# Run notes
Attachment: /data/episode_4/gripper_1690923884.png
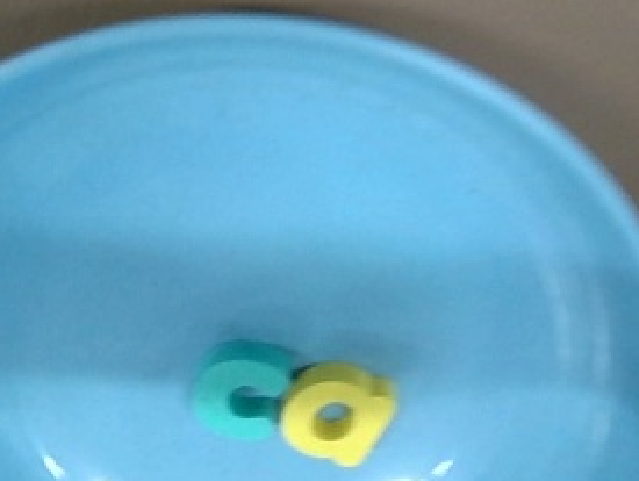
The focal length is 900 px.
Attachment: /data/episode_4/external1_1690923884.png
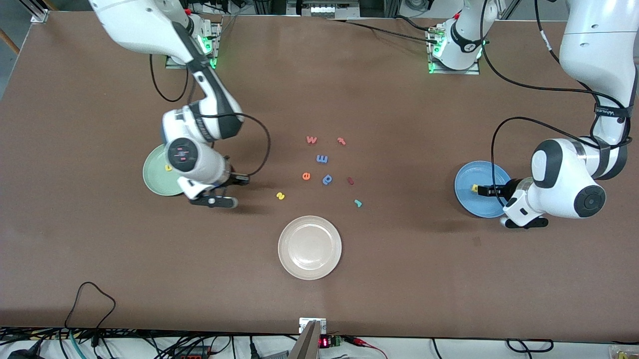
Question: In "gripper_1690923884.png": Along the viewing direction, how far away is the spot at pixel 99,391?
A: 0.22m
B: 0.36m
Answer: A

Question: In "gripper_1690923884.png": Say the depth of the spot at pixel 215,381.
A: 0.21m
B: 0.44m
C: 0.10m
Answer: A

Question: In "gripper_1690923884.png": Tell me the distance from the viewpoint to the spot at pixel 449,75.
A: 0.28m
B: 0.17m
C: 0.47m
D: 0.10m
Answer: B

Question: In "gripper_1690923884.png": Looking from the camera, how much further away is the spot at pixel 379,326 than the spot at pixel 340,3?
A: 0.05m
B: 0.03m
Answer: B

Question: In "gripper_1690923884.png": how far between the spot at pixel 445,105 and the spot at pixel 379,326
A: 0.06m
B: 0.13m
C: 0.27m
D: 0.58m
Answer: A

